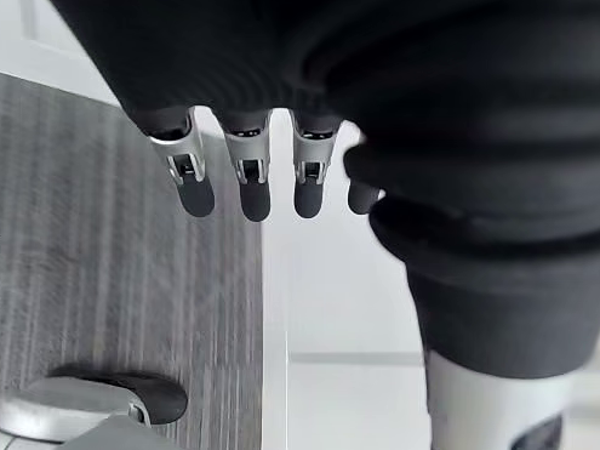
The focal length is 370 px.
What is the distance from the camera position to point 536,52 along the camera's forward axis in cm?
4.2

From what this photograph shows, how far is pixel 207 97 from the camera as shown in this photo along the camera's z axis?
79 mm

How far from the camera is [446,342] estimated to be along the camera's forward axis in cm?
6.1

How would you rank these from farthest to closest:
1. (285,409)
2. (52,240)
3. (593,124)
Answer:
(285,409), (52,240), (593,124)

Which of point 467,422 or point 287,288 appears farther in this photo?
point 287,288

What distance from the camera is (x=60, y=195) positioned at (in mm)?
548

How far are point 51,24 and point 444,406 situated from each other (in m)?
0.694

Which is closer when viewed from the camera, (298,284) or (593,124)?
(593,124)

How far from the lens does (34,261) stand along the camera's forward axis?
1.683ft

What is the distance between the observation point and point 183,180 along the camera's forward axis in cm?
15.5

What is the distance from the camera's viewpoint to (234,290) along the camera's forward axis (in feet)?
2.135

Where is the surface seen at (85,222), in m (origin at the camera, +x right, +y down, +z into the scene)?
(-0.311, -0.003, 0.557)

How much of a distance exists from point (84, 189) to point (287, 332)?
38.5 centimetres

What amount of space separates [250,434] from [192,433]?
0.097 m

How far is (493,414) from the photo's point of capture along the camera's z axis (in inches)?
2.25

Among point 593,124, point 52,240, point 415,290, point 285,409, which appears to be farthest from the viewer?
point 285,409

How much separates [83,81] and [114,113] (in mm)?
63

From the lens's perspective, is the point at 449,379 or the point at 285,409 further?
the point at 285,409

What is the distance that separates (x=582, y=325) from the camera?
0.174 feet

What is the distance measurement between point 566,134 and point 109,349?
0.608 m

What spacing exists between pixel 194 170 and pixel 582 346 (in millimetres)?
136

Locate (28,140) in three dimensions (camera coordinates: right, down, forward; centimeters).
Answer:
(-37.9, -11.8, 54.5)

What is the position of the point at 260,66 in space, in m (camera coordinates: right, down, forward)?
(-0.007, -0.029, 0.069)
